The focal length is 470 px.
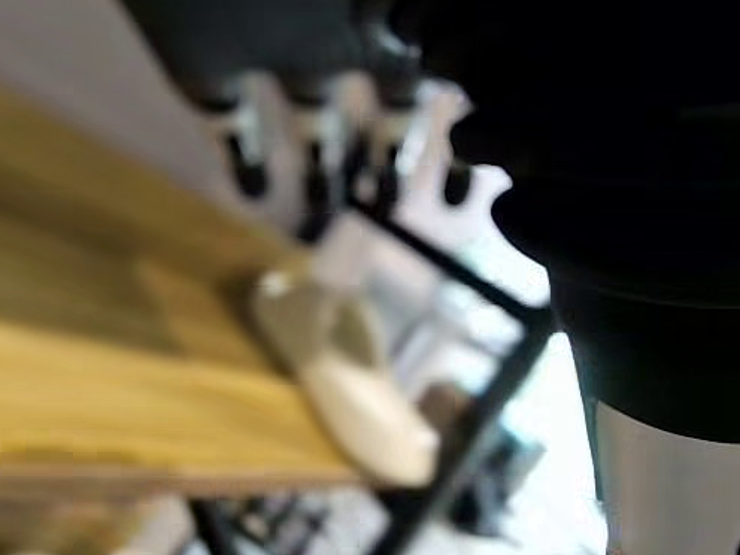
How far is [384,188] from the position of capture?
163 mm

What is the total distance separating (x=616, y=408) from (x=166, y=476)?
0.190 m

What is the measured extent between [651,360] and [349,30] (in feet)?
0.223

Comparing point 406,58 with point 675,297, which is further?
point 406,58

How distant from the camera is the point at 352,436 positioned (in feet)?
1.019

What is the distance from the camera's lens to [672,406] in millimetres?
68

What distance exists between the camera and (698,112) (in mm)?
45

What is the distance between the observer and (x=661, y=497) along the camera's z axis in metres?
0.078

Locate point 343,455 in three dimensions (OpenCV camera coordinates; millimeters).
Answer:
(-17, 118, 305)

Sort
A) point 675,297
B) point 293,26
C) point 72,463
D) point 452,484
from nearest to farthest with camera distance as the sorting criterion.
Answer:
point 675,297 < point 293,26 < point 72,463 < point 452,484

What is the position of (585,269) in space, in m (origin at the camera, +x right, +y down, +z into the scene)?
(0.027, -0.001, 0.058)

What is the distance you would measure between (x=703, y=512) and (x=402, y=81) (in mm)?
94

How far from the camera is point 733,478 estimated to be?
2.76 inches

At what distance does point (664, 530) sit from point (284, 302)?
36.0cm

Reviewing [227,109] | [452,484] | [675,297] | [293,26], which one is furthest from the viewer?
[452,484]

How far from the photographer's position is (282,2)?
0.239ft

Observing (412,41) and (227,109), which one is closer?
(412,41)

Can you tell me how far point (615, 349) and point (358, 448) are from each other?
0.860 feet

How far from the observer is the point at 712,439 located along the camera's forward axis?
0.220ft

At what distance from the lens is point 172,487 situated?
0.206m

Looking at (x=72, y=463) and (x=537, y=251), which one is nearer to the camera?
(x=537, y=251)

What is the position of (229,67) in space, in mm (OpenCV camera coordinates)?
(-28, -41, 93)
